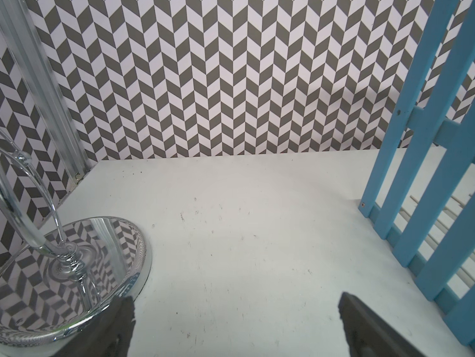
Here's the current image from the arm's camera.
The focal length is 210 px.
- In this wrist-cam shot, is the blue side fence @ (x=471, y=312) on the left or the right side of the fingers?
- Right
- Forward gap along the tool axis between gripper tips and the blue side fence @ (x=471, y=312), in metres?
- 0.047 metres
